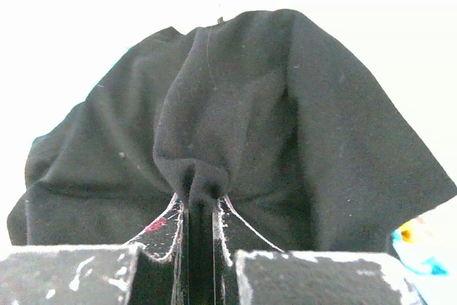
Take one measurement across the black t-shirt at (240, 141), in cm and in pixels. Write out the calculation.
Actual span: about 23.3 cm
Endpoints: (25, 169), (404, 120)
Span in the image = sqrt((404 - 25)^2 + (169 - 120)^2) = 382 px
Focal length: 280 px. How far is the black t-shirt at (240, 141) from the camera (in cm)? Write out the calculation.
Distance = focal length * actual span / span in the image = 280 * 23.3 / 382 = 17.1 cm
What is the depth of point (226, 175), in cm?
14.0
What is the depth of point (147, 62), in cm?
18.8
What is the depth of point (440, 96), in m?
0.254
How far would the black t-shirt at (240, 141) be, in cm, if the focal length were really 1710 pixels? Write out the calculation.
Distance = focal length * actual span / span in the image = 1710 * 23.3 / 382 = 104.3 cm
